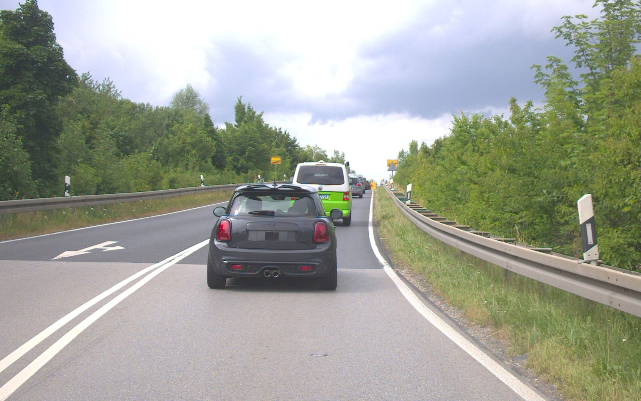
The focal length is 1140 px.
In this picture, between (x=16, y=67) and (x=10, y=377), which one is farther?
(x=16, y=67)

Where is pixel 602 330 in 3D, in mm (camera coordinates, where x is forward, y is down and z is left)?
(9072, 1057, -2254)

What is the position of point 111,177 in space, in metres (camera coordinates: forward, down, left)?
(41.23, -0.66, 7.47)

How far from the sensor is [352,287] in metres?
15.8

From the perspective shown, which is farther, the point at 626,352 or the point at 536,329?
the point at 536,329

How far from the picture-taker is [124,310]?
12870 mm

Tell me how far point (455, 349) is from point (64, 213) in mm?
22002

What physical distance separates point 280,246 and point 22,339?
14.8ft

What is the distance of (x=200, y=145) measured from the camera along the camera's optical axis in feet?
254

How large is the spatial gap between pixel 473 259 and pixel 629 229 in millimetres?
4570

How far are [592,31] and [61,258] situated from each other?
967 centimetres

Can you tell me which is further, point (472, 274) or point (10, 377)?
point (472, 274)

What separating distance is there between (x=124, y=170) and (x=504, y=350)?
3490 centimetres

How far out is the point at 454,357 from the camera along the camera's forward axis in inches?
381

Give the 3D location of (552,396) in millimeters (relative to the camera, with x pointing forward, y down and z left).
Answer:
(7995, 1389, -1633)

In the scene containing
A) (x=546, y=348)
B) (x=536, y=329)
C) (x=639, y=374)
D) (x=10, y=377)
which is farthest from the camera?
(x=536, y=329)

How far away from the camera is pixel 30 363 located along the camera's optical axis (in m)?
9.32

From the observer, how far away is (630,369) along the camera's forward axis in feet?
26.7

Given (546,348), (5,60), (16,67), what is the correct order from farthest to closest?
(5,60) → (16,67) → (546,348)

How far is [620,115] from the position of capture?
16756mm

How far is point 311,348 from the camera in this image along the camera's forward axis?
1014 centimetres

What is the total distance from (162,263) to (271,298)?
16.4 ft

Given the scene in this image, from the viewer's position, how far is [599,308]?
10.8 meters
